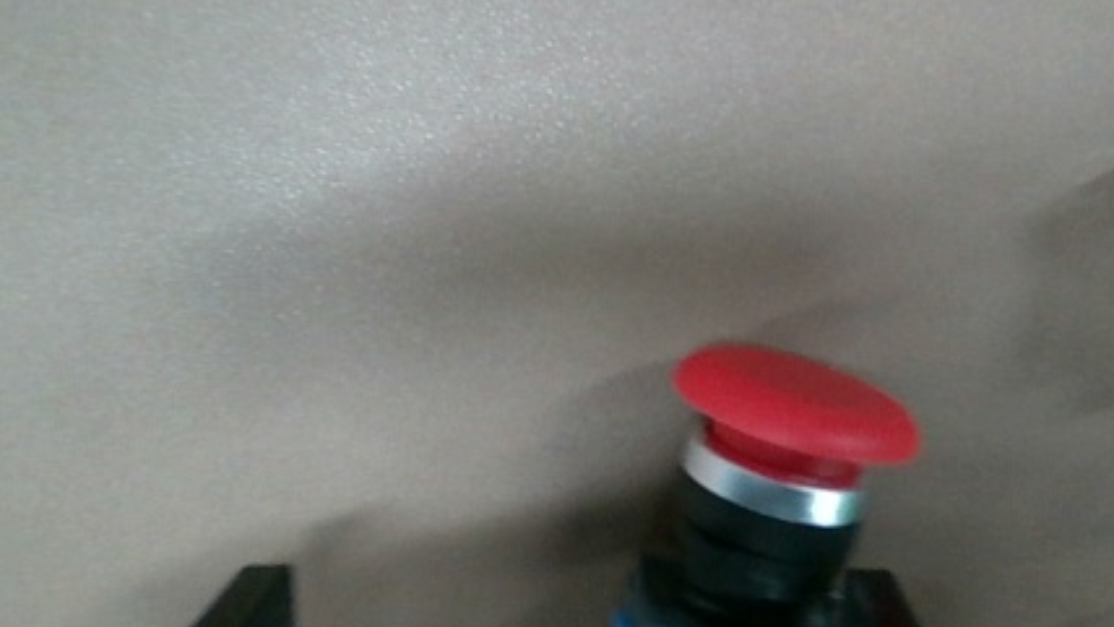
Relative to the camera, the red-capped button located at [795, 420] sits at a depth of 14.6 cm.
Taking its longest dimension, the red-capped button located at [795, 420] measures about 3.7 cm.
